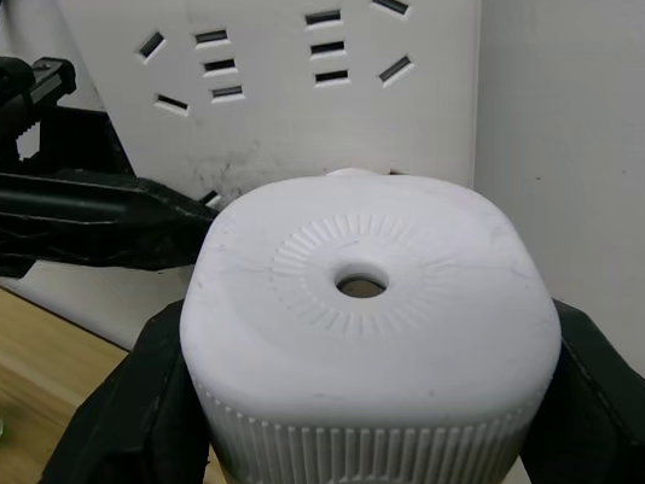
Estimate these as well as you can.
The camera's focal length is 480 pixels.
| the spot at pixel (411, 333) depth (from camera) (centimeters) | 6.6 |
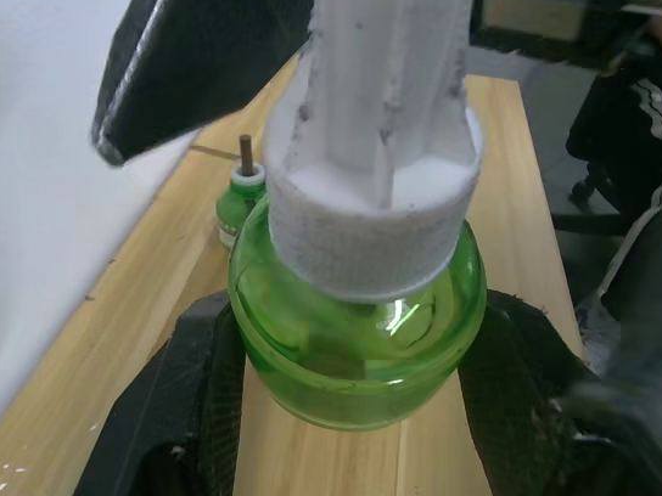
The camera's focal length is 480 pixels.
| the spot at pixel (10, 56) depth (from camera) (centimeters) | 20.9 |
